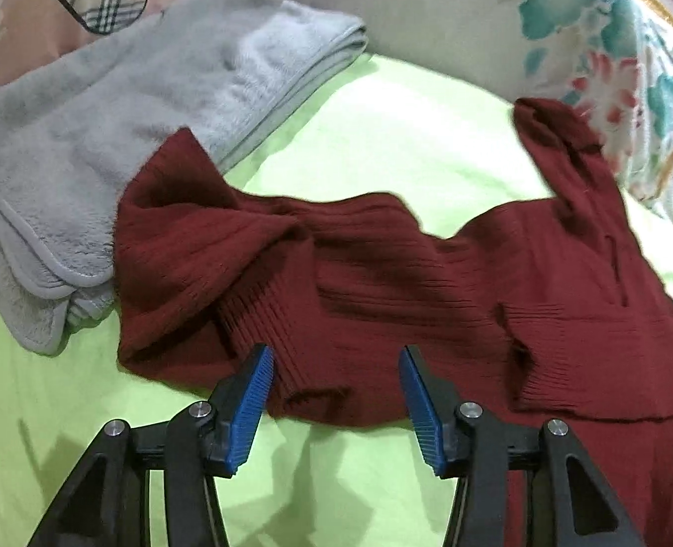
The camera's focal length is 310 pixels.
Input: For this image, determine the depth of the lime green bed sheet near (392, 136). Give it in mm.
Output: 298 mm
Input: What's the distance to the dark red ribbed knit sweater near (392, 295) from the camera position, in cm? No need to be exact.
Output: 18 cm
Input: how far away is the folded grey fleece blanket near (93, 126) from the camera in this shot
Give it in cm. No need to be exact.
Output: 17 cm
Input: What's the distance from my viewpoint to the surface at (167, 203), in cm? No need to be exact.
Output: 15 cm
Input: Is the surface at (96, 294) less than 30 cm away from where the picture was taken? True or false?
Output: true
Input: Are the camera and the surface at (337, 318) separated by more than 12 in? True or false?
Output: false
